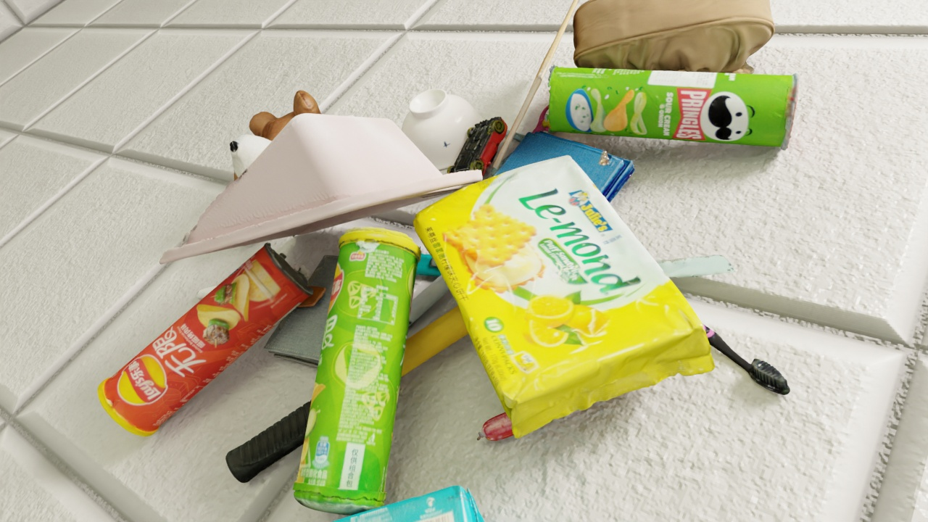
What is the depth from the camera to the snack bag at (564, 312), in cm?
54.2
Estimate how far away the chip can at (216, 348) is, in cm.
65.8
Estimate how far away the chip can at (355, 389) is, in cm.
53.7
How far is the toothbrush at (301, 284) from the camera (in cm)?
75.4
